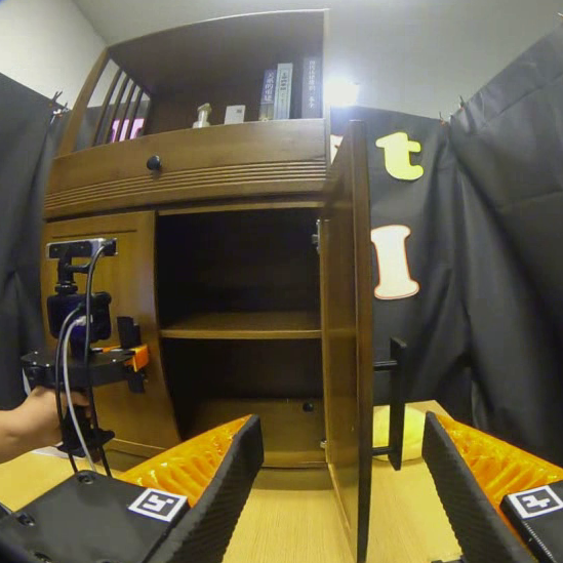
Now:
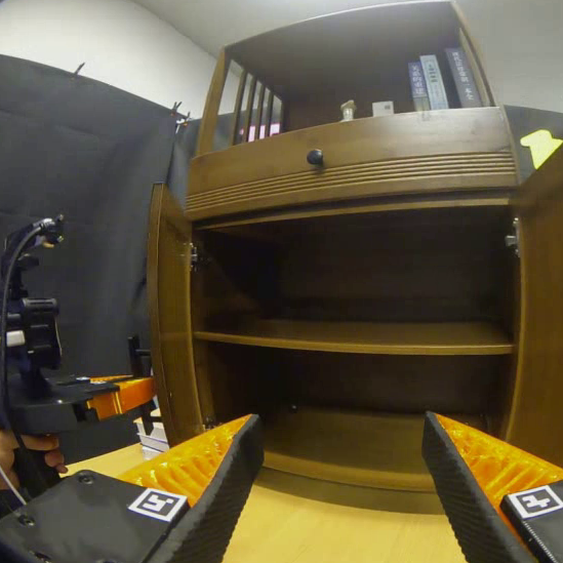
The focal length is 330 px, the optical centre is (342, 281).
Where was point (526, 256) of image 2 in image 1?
[324, 253]
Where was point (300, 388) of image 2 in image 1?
hidden
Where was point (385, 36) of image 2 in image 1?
[252, 42]
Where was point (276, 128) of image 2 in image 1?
[139, 123]
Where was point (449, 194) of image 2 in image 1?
[263, 198]
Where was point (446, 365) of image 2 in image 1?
[284, 353]
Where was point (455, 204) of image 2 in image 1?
[268, 207]
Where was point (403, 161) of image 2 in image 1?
[229, 167]
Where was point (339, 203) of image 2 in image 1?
[170, 205]
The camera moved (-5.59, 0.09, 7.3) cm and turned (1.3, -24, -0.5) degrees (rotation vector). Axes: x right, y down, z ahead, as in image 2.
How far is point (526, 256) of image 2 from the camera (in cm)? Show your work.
Match in image 1: (324, 253)
Lens distortion: too large to triangulate
Estimated depth ≈ 34.0 cm
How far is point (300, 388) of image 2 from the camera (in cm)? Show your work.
Match in image 1: hidden, so can't triangulate
Estimated depth ≈ 91.5 cm
